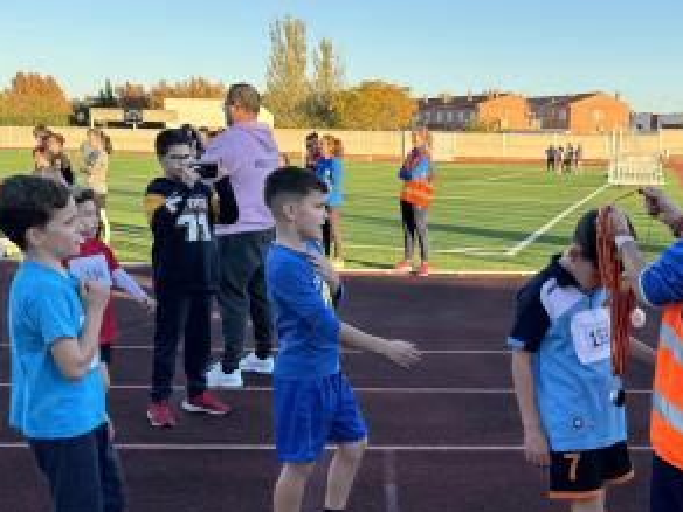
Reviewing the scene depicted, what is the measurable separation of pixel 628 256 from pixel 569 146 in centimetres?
5134

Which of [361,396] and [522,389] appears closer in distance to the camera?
[522,389]

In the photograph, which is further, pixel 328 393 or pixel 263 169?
pixel 263 169

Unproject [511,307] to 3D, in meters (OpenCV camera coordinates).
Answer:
(2.07, 0.63, 11.55)

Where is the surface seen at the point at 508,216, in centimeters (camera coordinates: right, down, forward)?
(417, -98, 2371)

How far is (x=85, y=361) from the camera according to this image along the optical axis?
10.9 ft

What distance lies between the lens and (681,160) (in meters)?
61.8

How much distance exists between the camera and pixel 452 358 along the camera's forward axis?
9033mm

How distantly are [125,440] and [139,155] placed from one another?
4895cm

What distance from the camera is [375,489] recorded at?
5548 millimetres

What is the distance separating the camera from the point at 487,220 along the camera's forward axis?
2256 centimetres

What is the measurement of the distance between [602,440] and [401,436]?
331 centimetres

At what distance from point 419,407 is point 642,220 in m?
15.1

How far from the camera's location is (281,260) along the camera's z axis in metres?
4.22

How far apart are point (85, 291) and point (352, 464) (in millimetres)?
1638

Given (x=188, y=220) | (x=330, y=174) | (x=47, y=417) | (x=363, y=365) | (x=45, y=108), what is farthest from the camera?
(x=45, y=108)

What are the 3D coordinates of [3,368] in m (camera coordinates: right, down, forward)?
(-2.97, 1.00, 8.68)

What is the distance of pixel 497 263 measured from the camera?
15.3 m

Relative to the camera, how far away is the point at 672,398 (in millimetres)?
2838

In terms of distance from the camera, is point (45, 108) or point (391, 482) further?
point (45, 108)

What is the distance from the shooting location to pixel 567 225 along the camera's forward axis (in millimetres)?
21315

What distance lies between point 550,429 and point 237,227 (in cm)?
480

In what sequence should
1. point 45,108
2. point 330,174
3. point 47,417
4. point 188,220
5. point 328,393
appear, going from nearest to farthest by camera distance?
1. point 47,417
2. point 328,393
3. point 188,220
4. point 330,174
5. point 45,108
